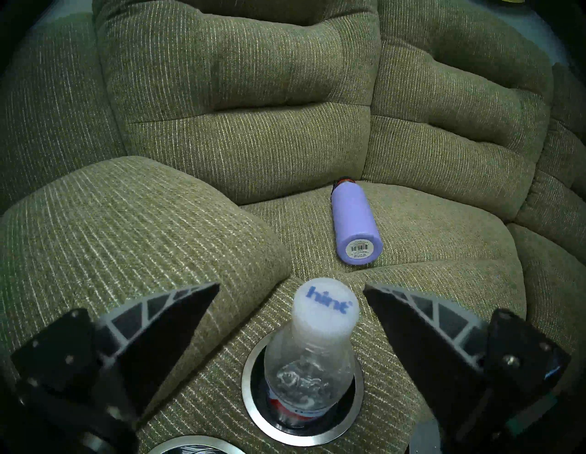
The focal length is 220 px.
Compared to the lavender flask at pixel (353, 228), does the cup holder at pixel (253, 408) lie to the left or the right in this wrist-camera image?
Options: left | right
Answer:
left
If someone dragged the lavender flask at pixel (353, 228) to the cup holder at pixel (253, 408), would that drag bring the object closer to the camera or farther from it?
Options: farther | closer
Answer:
closer
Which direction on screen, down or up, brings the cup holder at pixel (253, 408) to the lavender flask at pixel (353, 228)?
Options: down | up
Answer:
up
